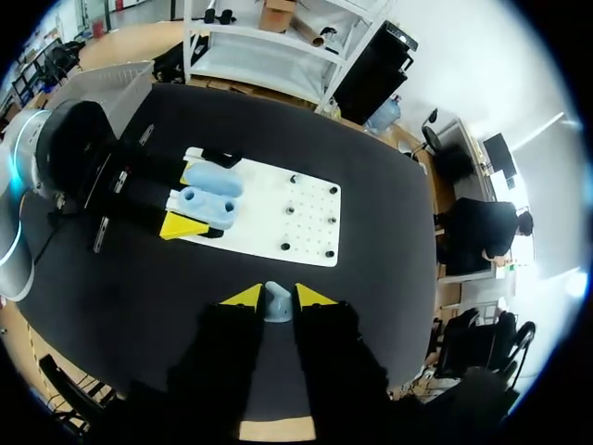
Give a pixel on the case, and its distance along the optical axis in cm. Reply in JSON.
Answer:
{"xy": [208, 199], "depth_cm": 14.2}

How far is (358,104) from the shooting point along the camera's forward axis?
55.46 inches

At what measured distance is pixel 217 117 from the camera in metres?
0.345

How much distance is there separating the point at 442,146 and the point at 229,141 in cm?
269.4

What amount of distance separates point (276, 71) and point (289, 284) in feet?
5.465

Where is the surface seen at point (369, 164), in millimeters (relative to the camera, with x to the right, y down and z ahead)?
(206, -127, 438)

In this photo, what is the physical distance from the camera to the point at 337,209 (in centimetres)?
36.1

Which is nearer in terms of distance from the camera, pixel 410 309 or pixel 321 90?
pixel 410 309

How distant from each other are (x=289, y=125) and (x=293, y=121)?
1.7cm

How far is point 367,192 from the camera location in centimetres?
40.8

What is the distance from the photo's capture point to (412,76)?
47.64 inches

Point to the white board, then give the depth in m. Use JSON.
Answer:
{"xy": [305, 215], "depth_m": 0.335}

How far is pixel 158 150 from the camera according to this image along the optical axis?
0.289 meters

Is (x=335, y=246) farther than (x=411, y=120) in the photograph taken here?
No

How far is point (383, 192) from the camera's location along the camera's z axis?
0.426m

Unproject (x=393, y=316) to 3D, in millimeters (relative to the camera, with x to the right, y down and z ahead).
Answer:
(240, 222, 344)

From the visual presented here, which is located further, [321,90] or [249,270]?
[321,90]

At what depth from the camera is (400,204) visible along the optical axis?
439 mm

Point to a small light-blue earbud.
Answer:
(276, 302)

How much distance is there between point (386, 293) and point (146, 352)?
1.527ft
